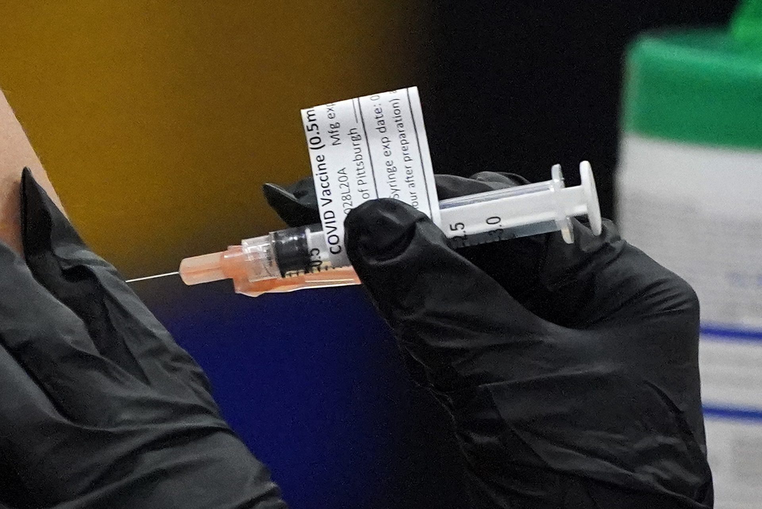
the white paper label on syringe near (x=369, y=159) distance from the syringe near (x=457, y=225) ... 2.2 cm.
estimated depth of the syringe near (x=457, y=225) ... 21.4 cm.
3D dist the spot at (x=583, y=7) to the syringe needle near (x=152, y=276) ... 14.0 cm.
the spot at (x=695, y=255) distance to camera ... 26.1 cm.
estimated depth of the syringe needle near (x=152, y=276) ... 29.5 cm.
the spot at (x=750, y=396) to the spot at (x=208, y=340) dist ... 14.9 cm.
